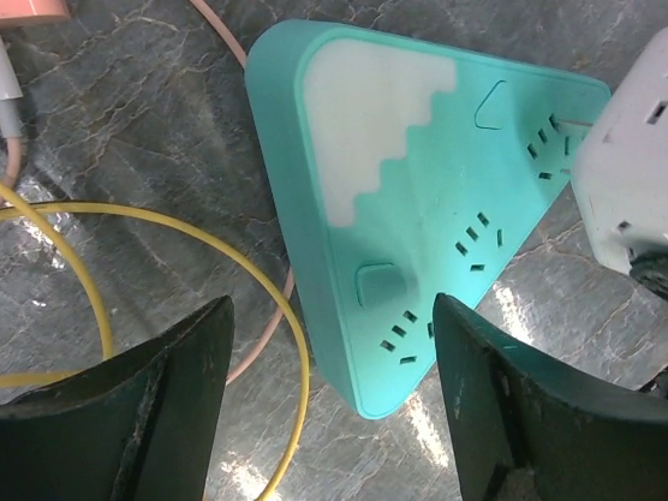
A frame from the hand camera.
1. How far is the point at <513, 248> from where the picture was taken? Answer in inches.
It's 7.0 in away.
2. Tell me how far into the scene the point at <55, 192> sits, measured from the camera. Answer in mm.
Roughly 141 mm from the viewpoint.
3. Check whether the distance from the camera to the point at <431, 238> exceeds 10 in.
No.
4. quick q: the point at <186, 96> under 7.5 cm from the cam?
No.
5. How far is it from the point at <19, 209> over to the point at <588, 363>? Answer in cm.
~27.8 cm
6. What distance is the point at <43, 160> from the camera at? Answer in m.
0.137 m from the camera.
